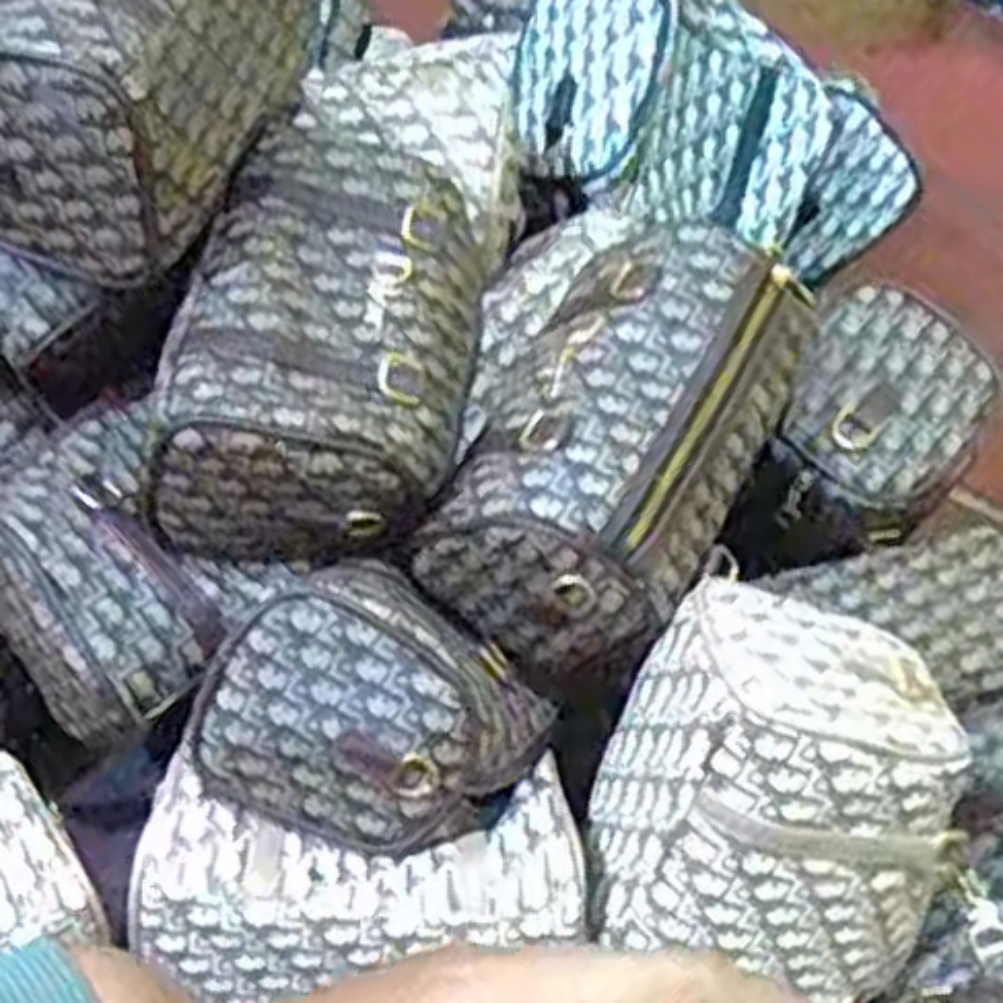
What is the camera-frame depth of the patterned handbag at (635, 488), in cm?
73.6
